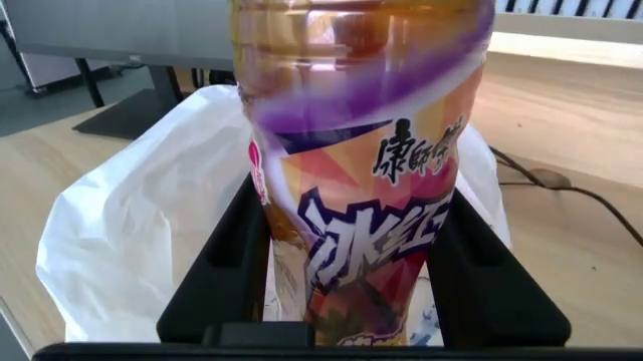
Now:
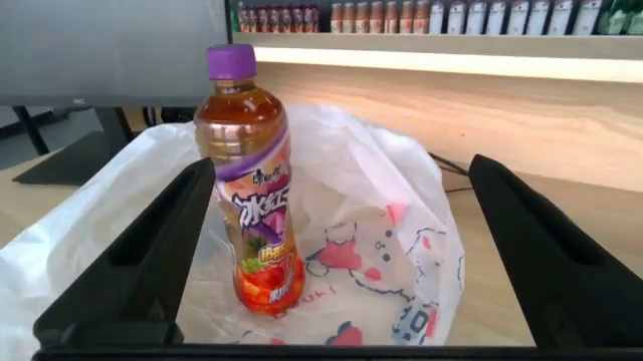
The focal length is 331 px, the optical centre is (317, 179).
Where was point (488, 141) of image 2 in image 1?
[543, 135]
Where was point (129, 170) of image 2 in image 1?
[179, 128]
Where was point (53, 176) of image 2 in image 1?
[107, 128]
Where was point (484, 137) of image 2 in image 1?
[540, 130]
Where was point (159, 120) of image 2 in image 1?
[206, 82]
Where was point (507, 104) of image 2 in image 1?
[577, 96]
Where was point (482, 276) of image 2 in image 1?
hidden
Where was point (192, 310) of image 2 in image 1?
hidden
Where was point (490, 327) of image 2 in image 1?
hidden
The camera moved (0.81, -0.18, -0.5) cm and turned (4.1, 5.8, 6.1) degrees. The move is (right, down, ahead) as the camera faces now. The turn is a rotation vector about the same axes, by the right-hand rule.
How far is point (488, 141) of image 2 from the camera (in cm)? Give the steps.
In image 1: (543, 135)
Lens distortion: small
Without the rotation = (543, 135) rotated by (-4.1, -5.8, -6.1) degrees = (491, 140)
Disparity in x = 491 - 488 = 3 px, too small to triangulate
Estimated depth ≈ 44.1 cm
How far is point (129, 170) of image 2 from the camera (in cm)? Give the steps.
In image 1: (179, 128)
Lens distortion: small
Without the rotation = (179, 128) rotated by (-4.1, -5.8, -6.1) degrees = (135, 167)
Disparity in x = 135 - 129 = 6 px, too small to triangulate
Estimated depth ≈ 22.6 cm
